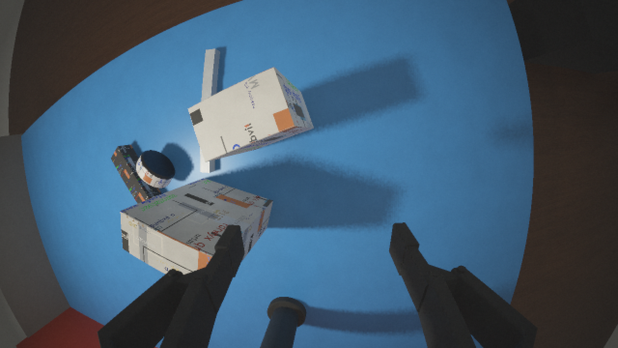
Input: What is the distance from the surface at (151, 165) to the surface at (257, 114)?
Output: Approx. 303 millimetres
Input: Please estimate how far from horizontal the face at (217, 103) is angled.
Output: Approx. 0 deg
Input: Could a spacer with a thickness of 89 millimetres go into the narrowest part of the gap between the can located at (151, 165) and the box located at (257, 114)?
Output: Yes
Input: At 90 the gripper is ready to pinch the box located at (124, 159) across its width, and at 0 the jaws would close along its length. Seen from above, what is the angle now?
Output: Approx. 52 deg
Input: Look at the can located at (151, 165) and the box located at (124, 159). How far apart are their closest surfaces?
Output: Approx. 41 millimetres
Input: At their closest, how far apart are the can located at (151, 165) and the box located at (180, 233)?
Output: Approx. 57 millimetres
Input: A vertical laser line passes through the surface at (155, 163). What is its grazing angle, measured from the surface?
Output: Approx. 0 deg
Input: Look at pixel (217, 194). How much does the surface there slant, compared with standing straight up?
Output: Approx. 0 deg
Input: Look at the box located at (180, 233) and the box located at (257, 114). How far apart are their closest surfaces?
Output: Approx. 86 millimetres
